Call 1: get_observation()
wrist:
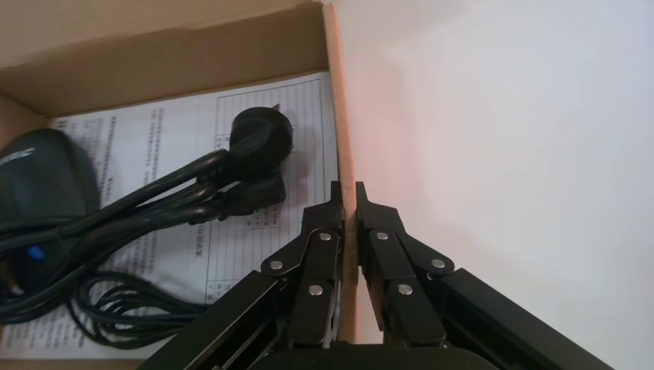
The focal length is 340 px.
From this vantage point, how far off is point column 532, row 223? approximately 0.180 m
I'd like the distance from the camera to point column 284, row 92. approximately 0.214 m
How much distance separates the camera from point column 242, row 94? approximately 0.218 m
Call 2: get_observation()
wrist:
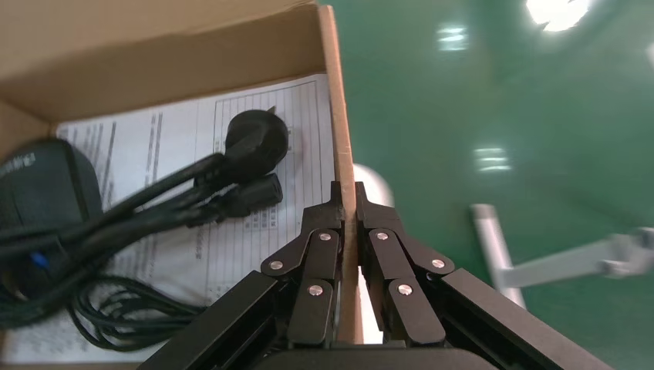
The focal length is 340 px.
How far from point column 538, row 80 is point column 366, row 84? approximately 0.241 m
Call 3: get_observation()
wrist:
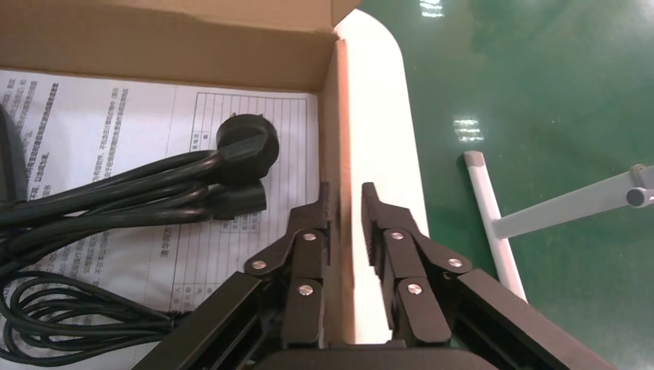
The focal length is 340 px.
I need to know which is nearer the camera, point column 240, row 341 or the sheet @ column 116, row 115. point column 240, row 341
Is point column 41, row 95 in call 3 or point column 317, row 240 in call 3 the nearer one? point column 317, row 240 in call 3
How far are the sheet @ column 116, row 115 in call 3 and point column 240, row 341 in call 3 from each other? approximately 0.181 m
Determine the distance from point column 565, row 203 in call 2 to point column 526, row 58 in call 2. approximately 0.210 m
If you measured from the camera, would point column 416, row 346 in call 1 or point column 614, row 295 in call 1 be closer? point column 416, row 346 in call 1
